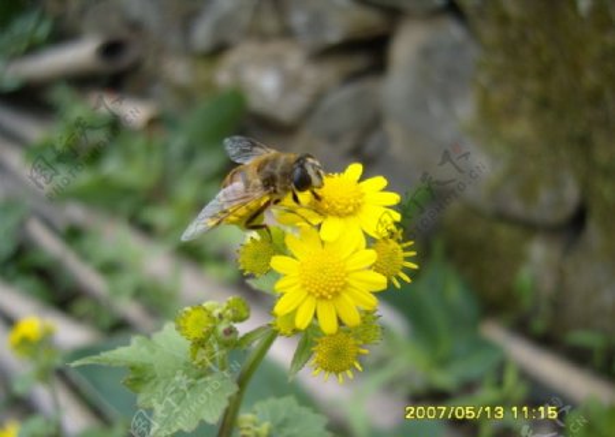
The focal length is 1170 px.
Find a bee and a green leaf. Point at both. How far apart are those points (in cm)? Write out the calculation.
Bee: pixel (256, 185), depth ≈ 14.3 cm
Green leaf: pixel (146, 353), depth ≈ 13.7 cm
Offset across the image ≈ 2.3 cm
Depth offset = 14.3 − 13.7 = 0.6 cm
Total distance = √(offset across the image² + depth offset²) = √(2.3² + 0.6²) = 2.4 cm
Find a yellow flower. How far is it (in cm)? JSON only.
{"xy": [325, 280], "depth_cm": 12.4}
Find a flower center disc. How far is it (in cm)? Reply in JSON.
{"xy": [323, 275], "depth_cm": 12.5}
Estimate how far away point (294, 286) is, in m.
0.126
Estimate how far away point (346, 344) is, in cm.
12.7
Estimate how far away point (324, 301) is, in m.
0.125
